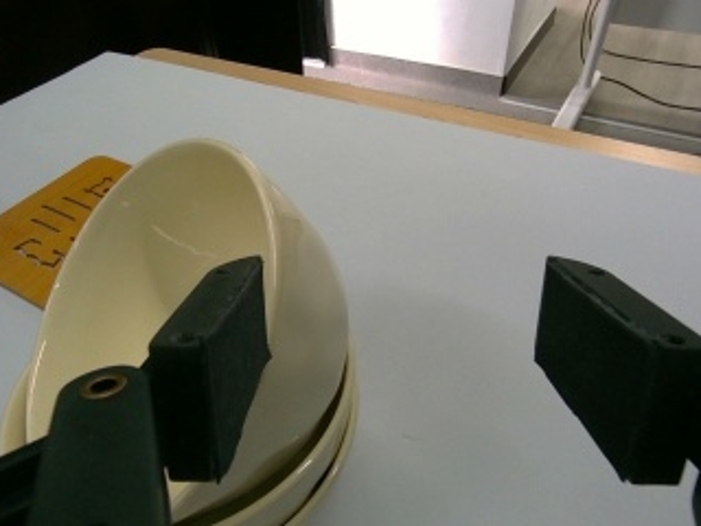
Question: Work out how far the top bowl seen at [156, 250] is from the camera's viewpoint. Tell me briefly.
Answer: Its depth is about 19.1 cm.

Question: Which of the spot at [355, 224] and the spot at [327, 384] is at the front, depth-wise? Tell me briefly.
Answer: The spot at [327, 384] is closer.

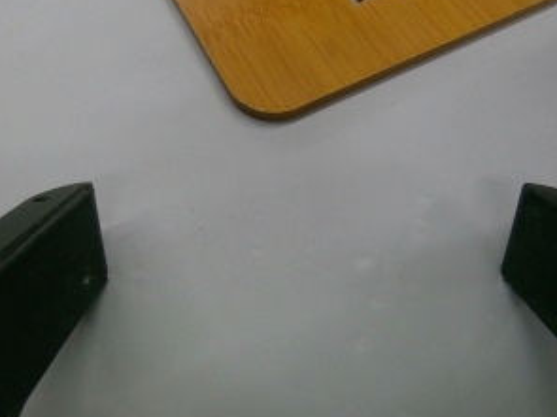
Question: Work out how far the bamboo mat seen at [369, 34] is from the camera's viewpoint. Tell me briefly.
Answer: Its depth is about 11.9 cm.

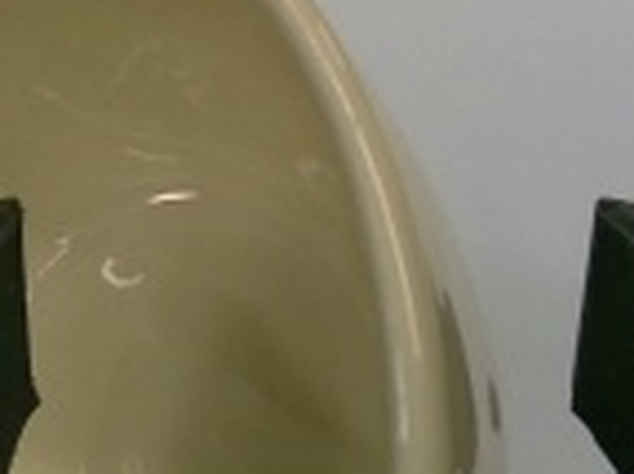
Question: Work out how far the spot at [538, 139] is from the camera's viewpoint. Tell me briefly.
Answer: Its depth is about 27.5 cm.

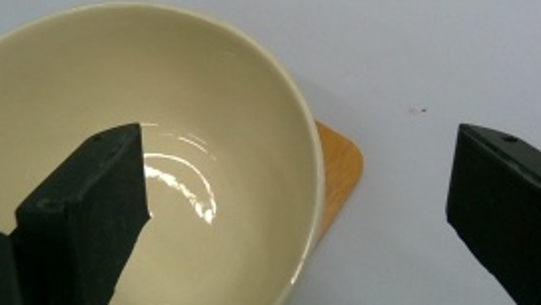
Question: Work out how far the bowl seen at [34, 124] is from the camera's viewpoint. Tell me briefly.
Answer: Its depth is about 16.5 cm.

